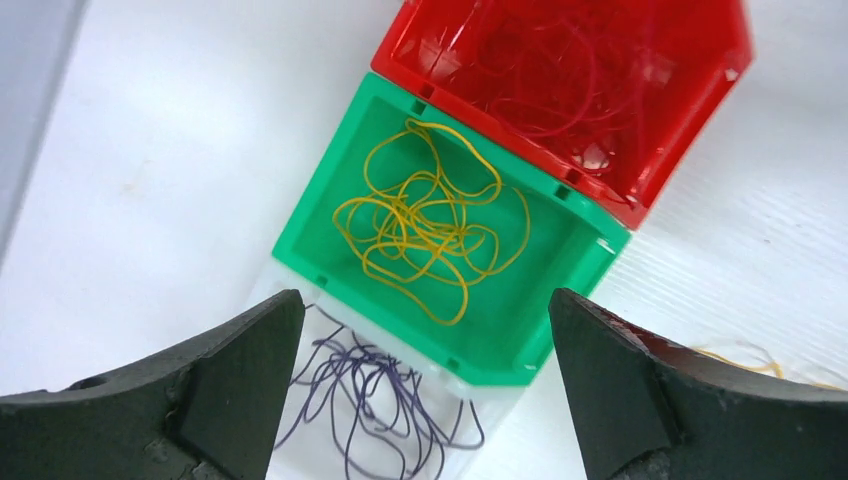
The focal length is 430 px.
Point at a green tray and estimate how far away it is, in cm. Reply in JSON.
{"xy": [493, 349], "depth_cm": 28.4}
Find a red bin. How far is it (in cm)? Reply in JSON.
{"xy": [590, 82], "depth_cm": 28.4}
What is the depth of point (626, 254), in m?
0.296
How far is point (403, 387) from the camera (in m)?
0.319
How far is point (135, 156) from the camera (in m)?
0.346
